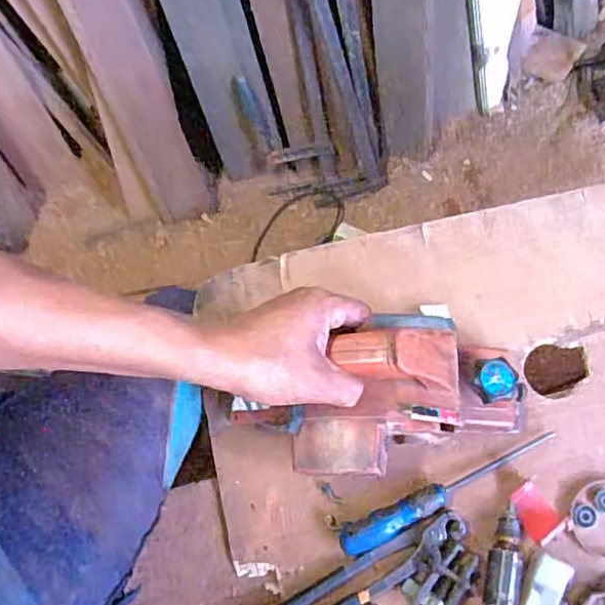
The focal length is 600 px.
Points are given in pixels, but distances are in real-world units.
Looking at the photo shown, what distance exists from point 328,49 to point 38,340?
1.160m

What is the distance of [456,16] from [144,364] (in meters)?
1.257

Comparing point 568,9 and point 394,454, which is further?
point 568,9

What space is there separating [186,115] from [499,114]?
0.753 meters

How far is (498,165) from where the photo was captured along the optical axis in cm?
146.5

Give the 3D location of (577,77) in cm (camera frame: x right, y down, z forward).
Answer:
(67.3, -54.6, 143.5)

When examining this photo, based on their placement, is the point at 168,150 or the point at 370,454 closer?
the point at 370,454

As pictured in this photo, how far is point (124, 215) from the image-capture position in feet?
5.161

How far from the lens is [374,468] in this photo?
0.471 metres

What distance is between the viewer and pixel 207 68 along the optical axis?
141.3 cm

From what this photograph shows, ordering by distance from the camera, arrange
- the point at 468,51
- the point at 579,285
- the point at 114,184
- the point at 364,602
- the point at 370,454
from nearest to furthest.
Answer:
the point at 370,454 → the point at 364,602 → the point at 579,285 → the point at 468,51 → the point at 114,184

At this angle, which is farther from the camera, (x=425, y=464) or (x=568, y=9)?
(x=568, y=9)

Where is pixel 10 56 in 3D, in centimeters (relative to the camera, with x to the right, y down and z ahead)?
(-61.1, -51.6, 139.5)

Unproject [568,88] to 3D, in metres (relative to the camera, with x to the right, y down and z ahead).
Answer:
(0.654, -0.522, 1.444)

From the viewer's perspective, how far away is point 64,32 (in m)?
1.367

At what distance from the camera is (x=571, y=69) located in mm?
1470

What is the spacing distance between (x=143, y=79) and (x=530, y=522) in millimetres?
1281

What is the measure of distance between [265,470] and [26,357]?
262 mm

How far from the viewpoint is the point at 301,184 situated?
1.506 meters

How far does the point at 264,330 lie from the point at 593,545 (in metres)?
0.376

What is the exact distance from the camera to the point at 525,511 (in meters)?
0.535

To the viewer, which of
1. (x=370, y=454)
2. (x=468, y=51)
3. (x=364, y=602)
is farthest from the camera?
(x=468, y=51)

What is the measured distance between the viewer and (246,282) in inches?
24.97
